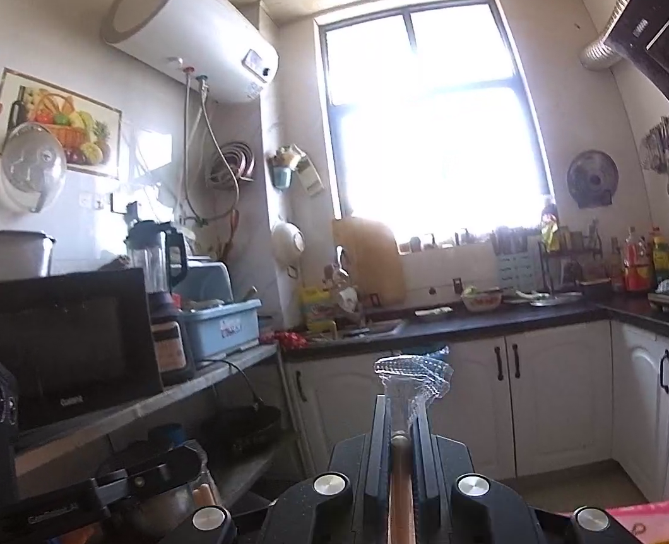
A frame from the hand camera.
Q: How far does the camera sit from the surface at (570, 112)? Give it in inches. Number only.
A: 64.9
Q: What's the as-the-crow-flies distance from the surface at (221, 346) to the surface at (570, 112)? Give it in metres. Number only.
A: 1.974
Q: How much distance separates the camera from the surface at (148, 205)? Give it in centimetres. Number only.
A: 140.7
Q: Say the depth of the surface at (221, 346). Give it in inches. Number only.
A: 48.2
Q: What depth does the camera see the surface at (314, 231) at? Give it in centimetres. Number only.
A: 202.0
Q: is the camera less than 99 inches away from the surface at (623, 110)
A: Yes.
